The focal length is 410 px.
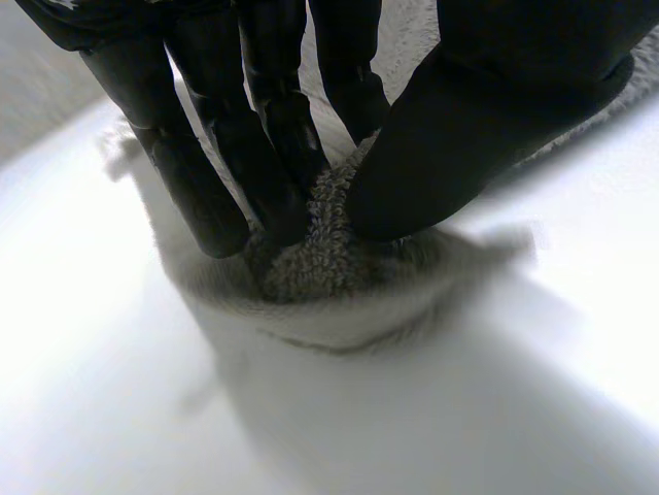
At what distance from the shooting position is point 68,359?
0.179m

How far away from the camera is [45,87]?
52.5 centimetres

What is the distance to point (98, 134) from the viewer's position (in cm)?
44.1
